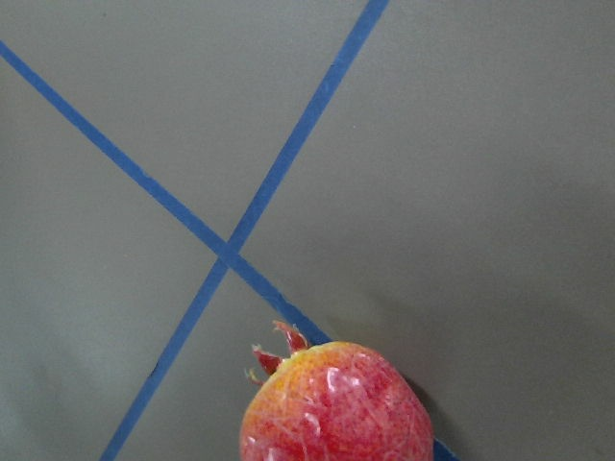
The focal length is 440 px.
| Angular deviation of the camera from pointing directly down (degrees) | 27° |
